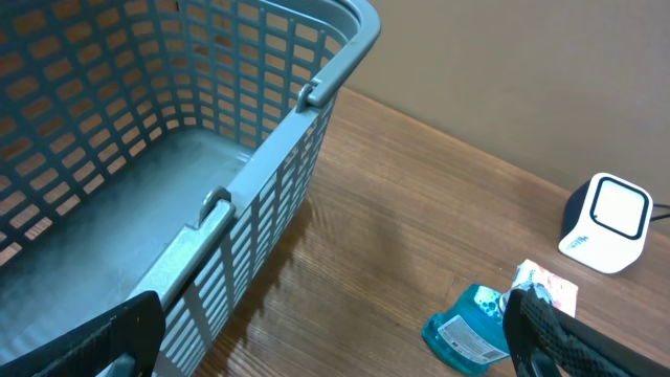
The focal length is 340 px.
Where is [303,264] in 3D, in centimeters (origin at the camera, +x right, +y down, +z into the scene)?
(-4.3, 9.9, 44.8)

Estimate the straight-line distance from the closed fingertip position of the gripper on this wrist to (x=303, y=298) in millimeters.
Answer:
343

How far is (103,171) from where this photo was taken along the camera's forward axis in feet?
1.39

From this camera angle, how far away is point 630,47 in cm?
45.3

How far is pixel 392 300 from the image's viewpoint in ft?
1.43

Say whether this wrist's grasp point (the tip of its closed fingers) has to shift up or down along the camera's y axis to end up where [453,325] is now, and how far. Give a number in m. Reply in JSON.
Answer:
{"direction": "down", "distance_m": 0.108}

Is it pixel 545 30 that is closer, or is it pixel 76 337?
pixel 76 337

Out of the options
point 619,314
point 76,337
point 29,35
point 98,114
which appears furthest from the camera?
point 619,314

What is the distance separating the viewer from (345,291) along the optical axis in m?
0.43

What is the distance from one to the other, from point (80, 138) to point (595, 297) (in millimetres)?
702

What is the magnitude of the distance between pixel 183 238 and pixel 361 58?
7.53 inches

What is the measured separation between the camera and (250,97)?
1.470ft

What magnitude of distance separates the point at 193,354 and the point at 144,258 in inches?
6.67

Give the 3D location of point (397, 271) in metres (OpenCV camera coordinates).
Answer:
(0.083, 0.112, 0.461)

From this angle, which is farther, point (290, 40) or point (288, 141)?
point (290, 40)

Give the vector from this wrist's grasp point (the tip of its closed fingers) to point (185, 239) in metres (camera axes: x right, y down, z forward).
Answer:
(-0.061, -0.013, 0.045)

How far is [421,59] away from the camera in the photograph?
1.963 ft

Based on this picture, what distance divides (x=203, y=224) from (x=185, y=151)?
0.39 meters

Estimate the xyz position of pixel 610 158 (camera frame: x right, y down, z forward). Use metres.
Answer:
(0.454, -0.050, 0.554)

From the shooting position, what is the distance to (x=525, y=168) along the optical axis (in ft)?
2.08

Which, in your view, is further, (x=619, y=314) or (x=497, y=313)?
(x=619, y=314)

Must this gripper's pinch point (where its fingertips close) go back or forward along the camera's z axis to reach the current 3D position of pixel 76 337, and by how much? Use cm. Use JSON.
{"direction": "back", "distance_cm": 2.8}

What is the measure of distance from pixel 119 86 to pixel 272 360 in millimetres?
366

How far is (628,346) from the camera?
446 millimetres

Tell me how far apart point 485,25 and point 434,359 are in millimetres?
481

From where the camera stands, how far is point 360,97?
2.236ft

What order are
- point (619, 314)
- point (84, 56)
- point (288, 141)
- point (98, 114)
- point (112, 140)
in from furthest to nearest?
point (619, 314)
point (112, 140)
point (98, 114)
point (84, 56)
point (288, 141)
